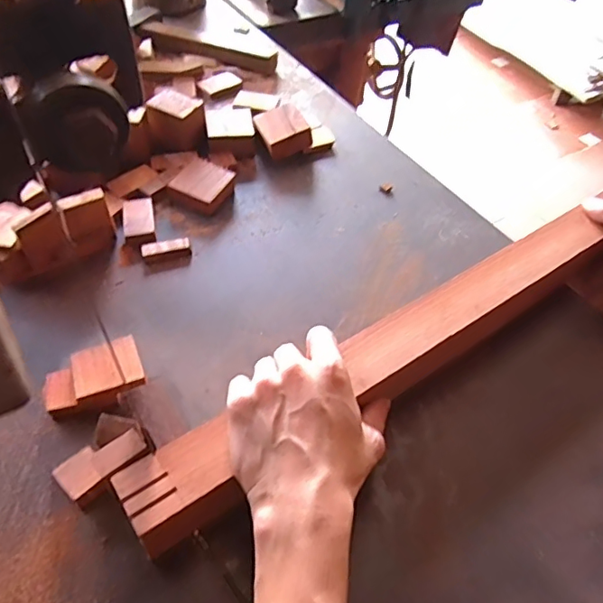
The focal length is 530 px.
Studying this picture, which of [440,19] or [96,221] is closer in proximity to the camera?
[96,221]

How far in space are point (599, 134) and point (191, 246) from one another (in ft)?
7.046

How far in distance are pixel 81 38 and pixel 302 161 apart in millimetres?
449

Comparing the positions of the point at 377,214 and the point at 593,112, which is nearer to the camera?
the point at 377,214

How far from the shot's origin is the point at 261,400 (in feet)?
1.132

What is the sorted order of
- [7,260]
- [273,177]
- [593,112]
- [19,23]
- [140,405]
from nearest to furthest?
[19,23] < [140,405] < [7,260] < [273,177] < [593,112]

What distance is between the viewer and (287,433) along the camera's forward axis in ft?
1.092

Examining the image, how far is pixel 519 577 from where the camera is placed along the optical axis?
0.361 metres

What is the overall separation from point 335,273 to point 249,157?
213mm

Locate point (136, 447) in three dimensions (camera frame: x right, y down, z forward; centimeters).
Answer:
(-10.9, 9.6, 35.2)

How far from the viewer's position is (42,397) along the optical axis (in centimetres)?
41.9

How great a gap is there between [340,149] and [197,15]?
449 mm

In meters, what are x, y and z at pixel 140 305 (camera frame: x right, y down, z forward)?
(-0.148, 0.004, 0.488)

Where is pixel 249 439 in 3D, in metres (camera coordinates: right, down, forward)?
(-0.033, 0.087, 0.338)

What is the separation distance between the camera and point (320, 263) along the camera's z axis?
0.532 metres

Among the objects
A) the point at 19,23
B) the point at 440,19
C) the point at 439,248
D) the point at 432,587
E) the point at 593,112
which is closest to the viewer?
the point at 19,23

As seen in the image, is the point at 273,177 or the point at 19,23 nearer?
the point at 19,23

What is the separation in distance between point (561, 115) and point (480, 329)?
2.065 metres

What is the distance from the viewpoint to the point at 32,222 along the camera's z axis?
492mm

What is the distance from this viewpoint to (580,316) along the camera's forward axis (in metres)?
0.498

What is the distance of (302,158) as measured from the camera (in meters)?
0.653

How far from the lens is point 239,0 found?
41.73 inches

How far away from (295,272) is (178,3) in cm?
60.2
